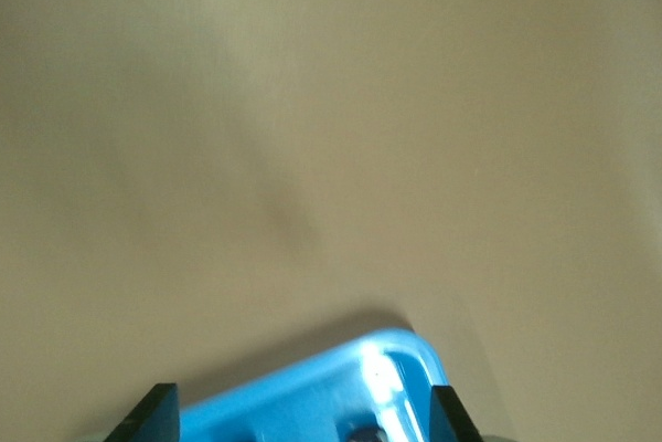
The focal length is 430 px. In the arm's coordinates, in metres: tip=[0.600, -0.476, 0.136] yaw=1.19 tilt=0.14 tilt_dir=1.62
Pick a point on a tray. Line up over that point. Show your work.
Tray: at (305, 412)
Spot straight below the gripper: (291, 329)
Gap right in the picture ≈ 0.008 m
Gap up in the picture ≈ -0.061 m
Picture right, in the arm's axes = (cos(yaw), sin(yaw)) = (cos(1.19), sin(1.19)) = (0.372, 0.928)
Picture up, in the arm's axes = (-sin(yaw), cos(yaw)) = (-0.928, 0.372)
Move = gap right × picture right + gap up × picture up = 0.008 × (0.372, 0.928) + (-0.061) × (-0.928, 0.372) = (0.060, -0.015) m
New position = tip + move = (0.600, -0.476) + (0.060, -0.015) = (0.660, -0.491) m
Length of the move = √(0.060² + (-0.015)²) = 0.062 m
Lined up before moving (within 0.02 m)? 0.062 ≥ 0.02, so no
